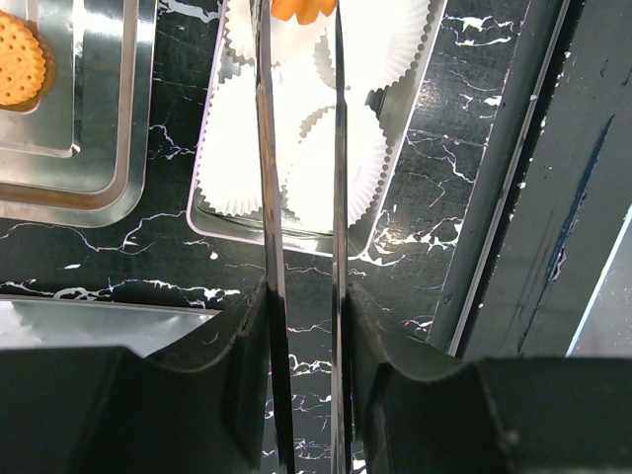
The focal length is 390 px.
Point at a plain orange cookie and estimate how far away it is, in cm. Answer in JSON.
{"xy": [23, 64], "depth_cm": 20.9}
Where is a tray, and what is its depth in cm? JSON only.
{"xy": [73, 152], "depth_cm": 23.9}
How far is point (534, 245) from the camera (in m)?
0.340
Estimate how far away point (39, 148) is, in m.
0.234
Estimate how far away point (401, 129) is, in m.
0.237
